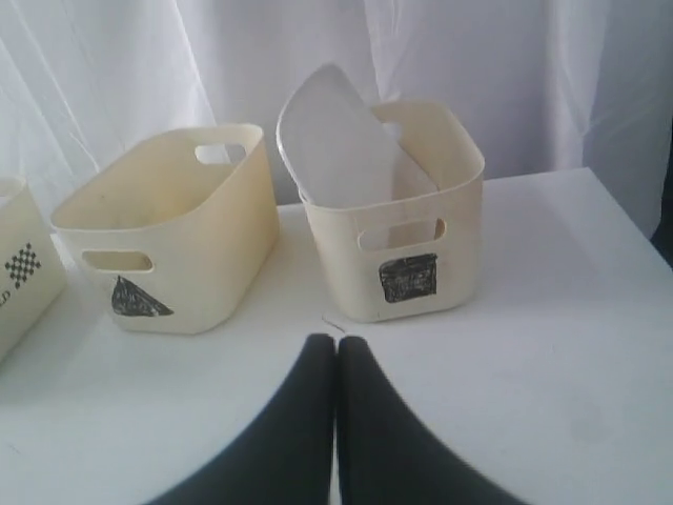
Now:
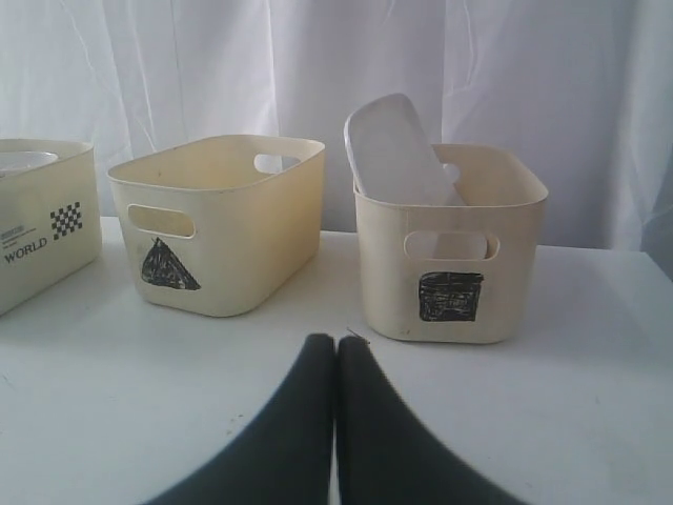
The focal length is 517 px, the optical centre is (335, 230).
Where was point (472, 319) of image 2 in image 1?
[434, 292]
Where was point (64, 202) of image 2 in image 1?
[15, 248]
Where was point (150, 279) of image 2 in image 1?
[123, 311]
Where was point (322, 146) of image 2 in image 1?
[261, 132]
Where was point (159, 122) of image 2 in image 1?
[86, 127]
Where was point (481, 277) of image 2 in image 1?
[434, 256]
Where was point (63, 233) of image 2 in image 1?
[23, 278]
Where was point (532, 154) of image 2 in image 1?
[469, 88]
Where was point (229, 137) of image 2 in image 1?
[163, 135]
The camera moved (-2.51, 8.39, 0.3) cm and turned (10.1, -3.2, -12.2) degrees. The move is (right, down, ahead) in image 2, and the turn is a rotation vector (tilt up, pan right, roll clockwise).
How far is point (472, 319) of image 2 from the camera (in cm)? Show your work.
Match in image 1: (434, 292)
Lens distortion: small
Corrected for the turn = (434, 292) rotated by (-10.1, 3.2, 12.2) degrees = (443, 412)
Parallax in y = 412 - 319 = 93 px
Pixels from centre = 412 - 230 = 182 px
Depth = (focal length × move down - pixels from centre × move ahead) / parallax = (517 × 8.39 - 182 × 0.3) / 93 = (4337.63 - 54.6) / 93 = 4283.03 / 93 = 46.1 cm
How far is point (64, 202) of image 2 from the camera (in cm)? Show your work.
Match in image 1: (15, 248)
Lens distortion: small
Corrected for the turn = (15, 248) rotated by (-10.1, 3.2, 12.2) degrees = (44, 274)
Parallax in y = 274 - 202 = 72 px
Pixels from centre = 274 - 230 = 44 px
Depth = (focal length × move down - pixels from centre × move ahead) / parallax = (517 × 8.39 - 44 × 0.3) / 72 = (4337.63 - 13.2) / 72 = 4324.43 / 72 = 60.1 cm
